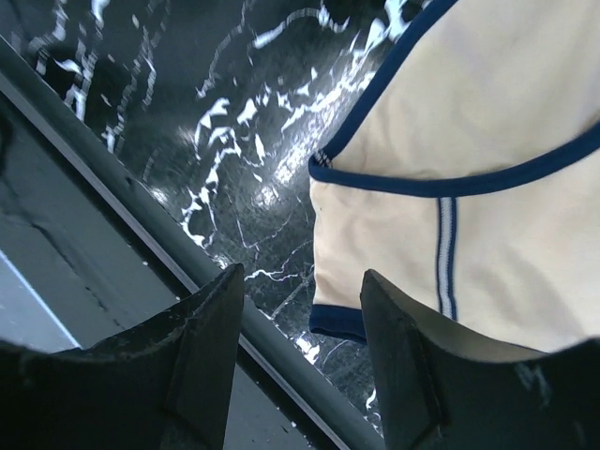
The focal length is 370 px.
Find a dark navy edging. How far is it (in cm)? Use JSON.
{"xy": [332, 321], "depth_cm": 18.9}
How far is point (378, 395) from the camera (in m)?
0.115
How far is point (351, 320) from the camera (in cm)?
18.6
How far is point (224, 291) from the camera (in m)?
0.116
